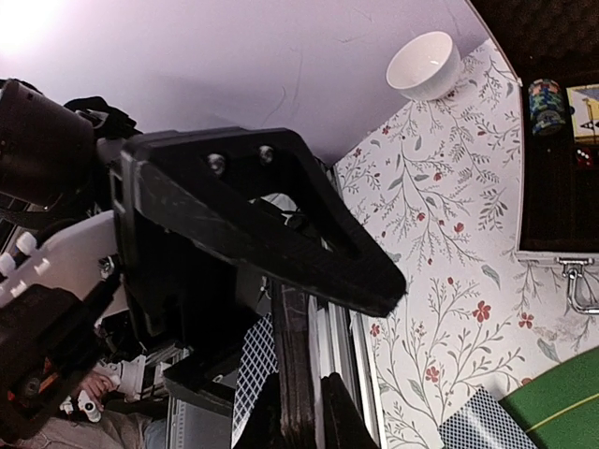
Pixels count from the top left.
**Give the depth of point (50,394) relative to the camera. [centimeters] A rough figure will do. Leave out the unit.**
8

**Which is farther from the spot the photo was taken from, point (438,397) or point (500,89)?**
point (500,89)

**What depth would a depth sensor at the camera report for point (83,426) (centimeters)? A rough figure will do. Leave out the unit.**
64

**What's nearer the camera in this picture, point (189,372) or point (171,414)?**
point (189,372)

**From this vantage point, how far off is point (419,12) (centimeters)? A rough figure will do. Leave out the unit.**
42

